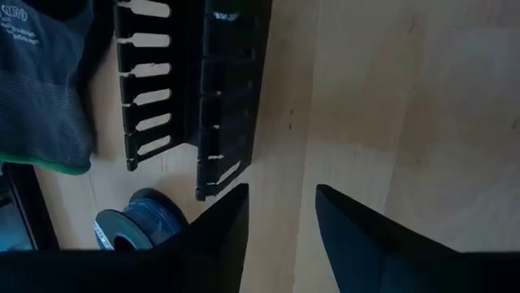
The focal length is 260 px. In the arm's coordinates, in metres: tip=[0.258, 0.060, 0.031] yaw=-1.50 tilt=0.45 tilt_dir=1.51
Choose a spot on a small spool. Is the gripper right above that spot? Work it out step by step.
Small spool: at (134, 229)
Spot straight below the gripper: (311, 165)
Offset right in the image ≈ -0.113 m
Offset up in the image ≈ -0.054 m
Image right, in the arm's axes = (cos(yaw), sin(yaw)) = (cos(-1.50), sin(-1.50)) = (0.071, -0.997)
Image up, in the arm's axes = (-sin(yaw), cos(yaw)) = (0.997, 0.071)
Move = offset right × image right + offset up × image up = -0.113 × (0.071, -0.997) + (-0.054) × (0.997, 0.071) = (-0.062, 0.109) m
New position = tip + move = (0.258, 0.060) + (-0.062, 0.109) = (0.196, 0.169) m
Length of the move = √((-0.062)² + 0.109²) = 0.125 m
Lined up (within 0.02 m)? 0.125 ≥ 0.02, so no
